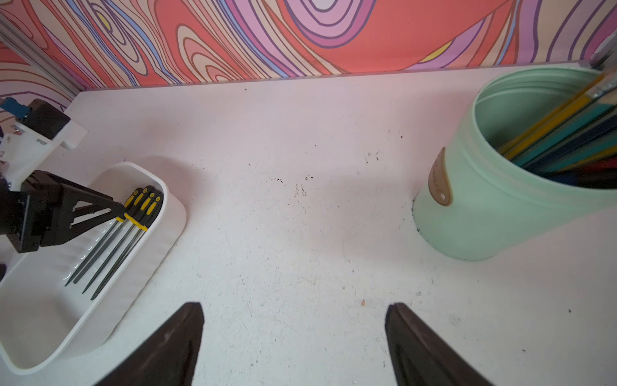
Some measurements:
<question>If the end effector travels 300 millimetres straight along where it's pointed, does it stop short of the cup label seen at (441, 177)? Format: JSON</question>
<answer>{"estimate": false}</answer>
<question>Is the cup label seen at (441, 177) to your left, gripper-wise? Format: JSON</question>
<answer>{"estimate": false}</answer>
